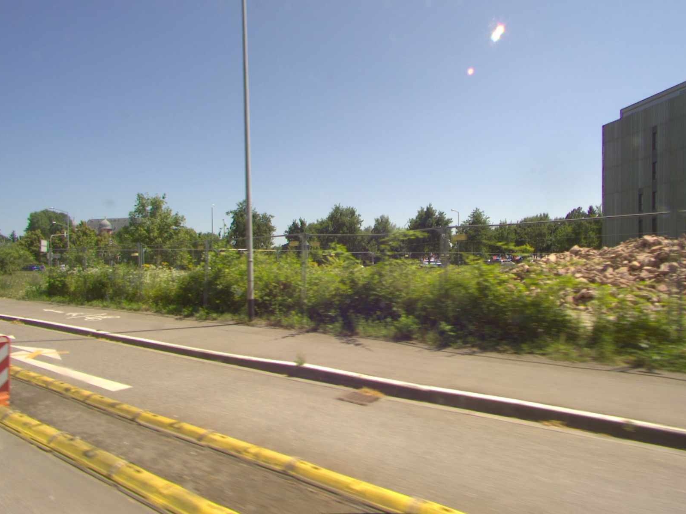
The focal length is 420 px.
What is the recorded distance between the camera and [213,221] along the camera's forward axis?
64.0 metres

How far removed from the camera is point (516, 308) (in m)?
6.76

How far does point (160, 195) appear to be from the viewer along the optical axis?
2572cm

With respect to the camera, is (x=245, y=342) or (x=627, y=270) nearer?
(x=245, y=342)

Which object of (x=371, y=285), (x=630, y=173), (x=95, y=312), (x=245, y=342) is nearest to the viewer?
(x=245, y=342)

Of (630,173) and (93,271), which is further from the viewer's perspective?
(630,173)

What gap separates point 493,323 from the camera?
7366 millimetres

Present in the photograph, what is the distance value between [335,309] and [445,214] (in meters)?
63.0

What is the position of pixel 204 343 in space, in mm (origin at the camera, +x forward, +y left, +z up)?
(7892, 2527, -1541)

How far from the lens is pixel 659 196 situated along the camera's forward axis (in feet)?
195

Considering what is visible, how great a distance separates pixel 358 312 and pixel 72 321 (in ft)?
23.7

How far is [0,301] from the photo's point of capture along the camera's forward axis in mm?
16692

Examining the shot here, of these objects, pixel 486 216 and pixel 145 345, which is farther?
pixel 486 216

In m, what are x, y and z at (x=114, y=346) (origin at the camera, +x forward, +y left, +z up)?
(8.26, 4.32, -1.64)

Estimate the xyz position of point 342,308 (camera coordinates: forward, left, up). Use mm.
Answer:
(9129, -6, -1082)

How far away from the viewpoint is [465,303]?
7.45 m

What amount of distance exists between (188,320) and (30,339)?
10.1 ft

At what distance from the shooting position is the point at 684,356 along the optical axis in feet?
16.7

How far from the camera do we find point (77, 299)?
1547 centimetres

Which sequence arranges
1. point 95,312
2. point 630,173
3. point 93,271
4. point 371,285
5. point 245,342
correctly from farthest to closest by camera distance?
point 630,173, point 93,271, point 95,312, point 371,285, point 245,342

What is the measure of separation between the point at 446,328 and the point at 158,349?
532 centimetres

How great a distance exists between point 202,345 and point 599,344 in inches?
260

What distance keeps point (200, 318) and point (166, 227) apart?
17761mm
